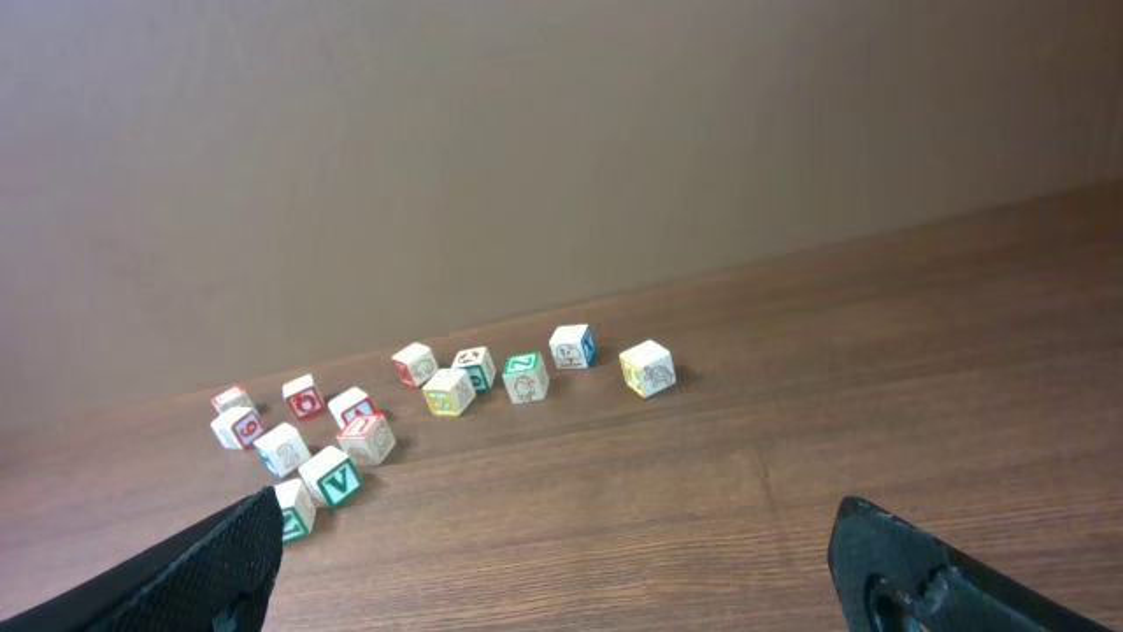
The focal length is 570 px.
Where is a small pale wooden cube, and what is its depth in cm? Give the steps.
Location: (283, 448)
Edges: (270, 430), (294, 468)
Size in the image = √((294 - 270)² + (468 - 430)²) = 45 px
Physical size ≈ 3.9 cm
Distance = focal length · physical size / size in the image = 570 · 3.9 / 45 = 49.4 cm
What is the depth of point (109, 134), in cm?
57.3
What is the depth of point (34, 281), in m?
0.652
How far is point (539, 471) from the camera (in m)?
0.397
